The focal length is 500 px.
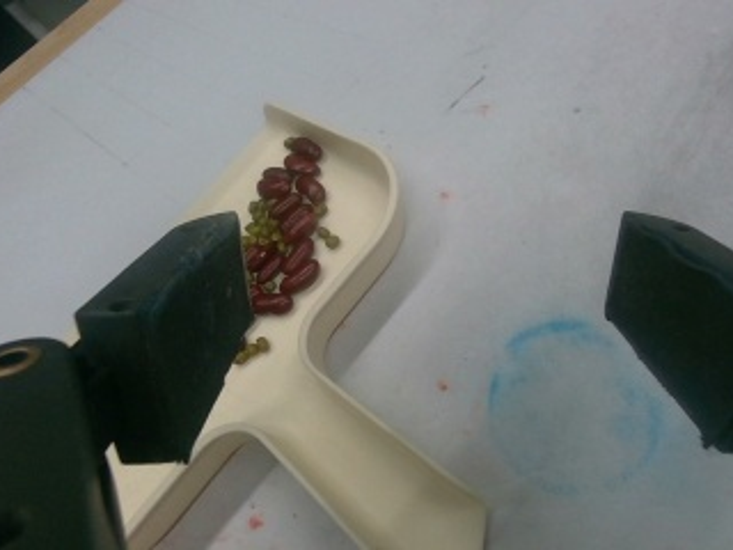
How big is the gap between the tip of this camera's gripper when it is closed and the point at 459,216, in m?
0.075

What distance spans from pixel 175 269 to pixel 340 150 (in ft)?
0.426

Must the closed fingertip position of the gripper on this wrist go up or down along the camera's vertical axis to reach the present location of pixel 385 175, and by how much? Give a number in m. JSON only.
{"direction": "up", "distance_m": 0.032}

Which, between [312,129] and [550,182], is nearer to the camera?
[550,182]

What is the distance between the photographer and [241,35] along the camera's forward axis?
287mm

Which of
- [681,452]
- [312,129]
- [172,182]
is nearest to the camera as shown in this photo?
[681,452]

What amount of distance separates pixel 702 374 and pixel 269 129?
20.6 centimetres

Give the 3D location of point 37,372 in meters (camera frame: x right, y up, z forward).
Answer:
(-0.044, -0.013, 0.070)

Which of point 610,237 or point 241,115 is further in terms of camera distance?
point 241,115

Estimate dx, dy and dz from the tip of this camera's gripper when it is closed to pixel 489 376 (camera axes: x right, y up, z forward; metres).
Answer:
(0.024, -0.035, 0.039)

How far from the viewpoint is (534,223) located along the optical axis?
0.542ft

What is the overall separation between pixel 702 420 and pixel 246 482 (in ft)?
0.422

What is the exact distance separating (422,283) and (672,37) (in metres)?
0.137

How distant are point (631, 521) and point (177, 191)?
0.718 ft

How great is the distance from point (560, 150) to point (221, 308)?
13.7 centimetres

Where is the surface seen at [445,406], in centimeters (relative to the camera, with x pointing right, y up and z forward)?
(2.4, -3.9, 14.7)

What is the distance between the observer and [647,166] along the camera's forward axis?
0.528 ft

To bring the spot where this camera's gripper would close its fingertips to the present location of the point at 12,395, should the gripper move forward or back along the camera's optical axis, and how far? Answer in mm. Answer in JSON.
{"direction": "back", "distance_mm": 41}

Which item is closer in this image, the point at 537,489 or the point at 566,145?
the point at 537,489

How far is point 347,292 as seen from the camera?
16.8 cm

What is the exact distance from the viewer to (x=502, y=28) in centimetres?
21.7

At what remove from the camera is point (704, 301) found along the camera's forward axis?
3.01 inches

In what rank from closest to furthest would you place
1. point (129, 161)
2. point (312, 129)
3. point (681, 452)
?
point (681, 452) < point (312, 129) < point (129, 161)

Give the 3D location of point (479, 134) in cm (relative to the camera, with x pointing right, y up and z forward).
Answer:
(4.5, 5.5, 19.3)

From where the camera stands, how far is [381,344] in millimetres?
164

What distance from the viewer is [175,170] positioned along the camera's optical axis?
0.247m

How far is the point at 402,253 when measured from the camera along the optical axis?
0.585ft
